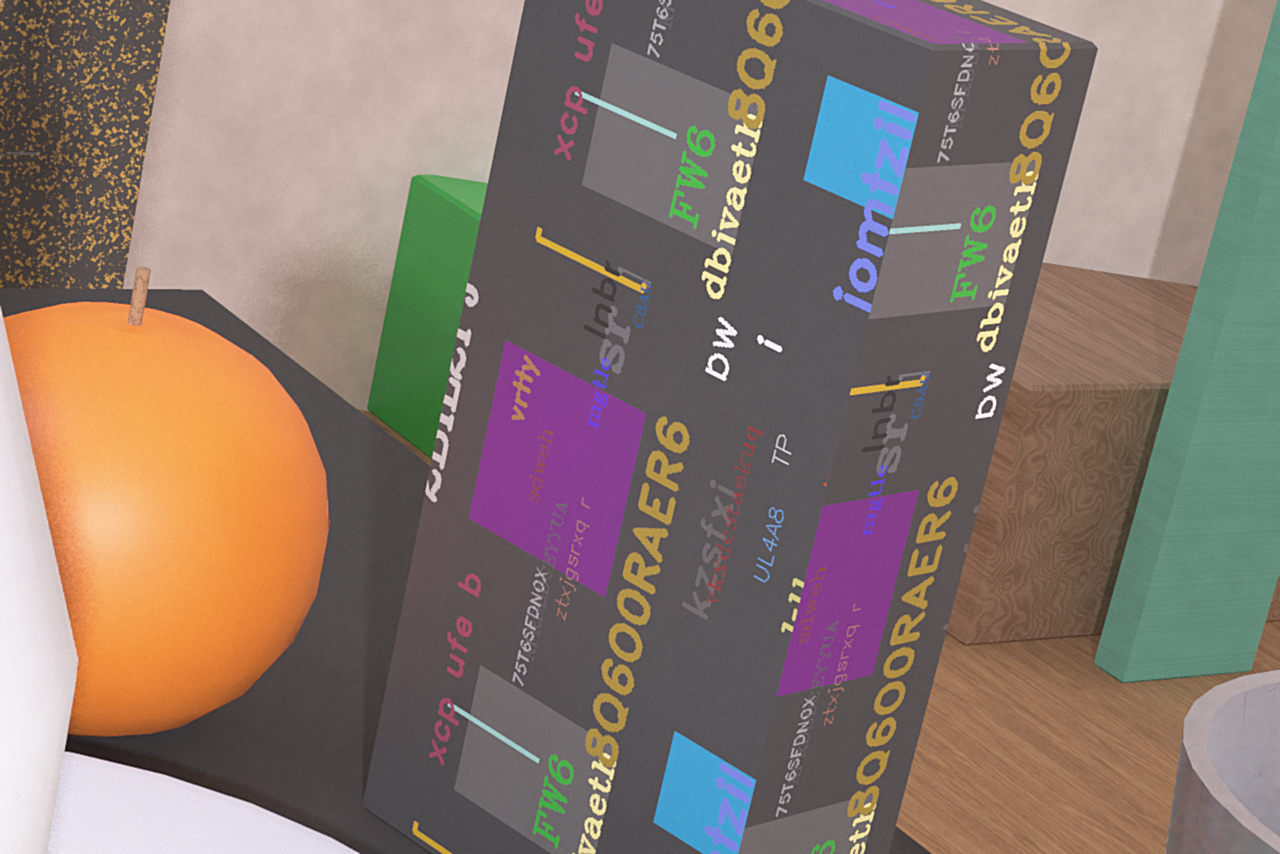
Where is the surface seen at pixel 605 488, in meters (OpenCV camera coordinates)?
(-0.006, 0.010, 0.532)

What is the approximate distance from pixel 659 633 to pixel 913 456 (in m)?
0.051

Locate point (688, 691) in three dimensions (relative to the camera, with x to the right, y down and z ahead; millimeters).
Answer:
(8, 42, 523)

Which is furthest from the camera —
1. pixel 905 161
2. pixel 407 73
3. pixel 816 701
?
pixel 407 73

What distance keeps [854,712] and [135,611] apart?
0.401 ft

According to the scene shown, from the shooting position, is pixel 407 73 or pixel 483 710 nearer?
pixel 483 710

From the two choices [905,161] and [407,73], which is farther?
[407,73]

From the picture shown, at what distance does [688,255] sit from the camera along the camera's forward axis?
1.688 ft

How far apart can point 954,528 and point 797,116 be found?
76 millimetres

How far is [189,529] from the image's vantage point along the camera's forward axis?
55.0 centimetres

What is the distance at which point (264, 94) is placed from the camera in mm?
2897

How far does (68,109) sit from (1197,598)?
2016mm

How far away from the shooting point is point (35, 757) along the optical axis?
10.73 inches

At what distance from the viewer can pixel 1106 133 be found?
3.057 metres

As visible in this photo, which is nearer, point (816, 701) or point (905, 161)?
point (905, 161)

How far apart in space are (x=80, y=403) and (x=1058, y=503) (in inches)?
89.12

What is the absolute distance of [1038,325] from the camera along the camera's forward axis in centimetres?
287.8

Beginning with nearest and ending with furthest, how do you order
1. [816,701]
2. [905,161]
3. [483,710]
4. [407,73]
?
[905,161] < [816,701] < [483,710] < [407,73]

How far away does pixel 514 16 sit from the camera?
291.3 cm

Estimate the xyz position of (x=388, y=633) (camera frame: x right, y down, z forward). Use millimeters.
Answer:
(-51, 42, 658)

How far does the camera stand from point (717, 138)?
508 millimetres

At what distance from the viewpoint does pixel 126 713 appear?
0.563 m

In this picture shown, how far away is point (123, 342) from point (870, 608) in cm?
14.0
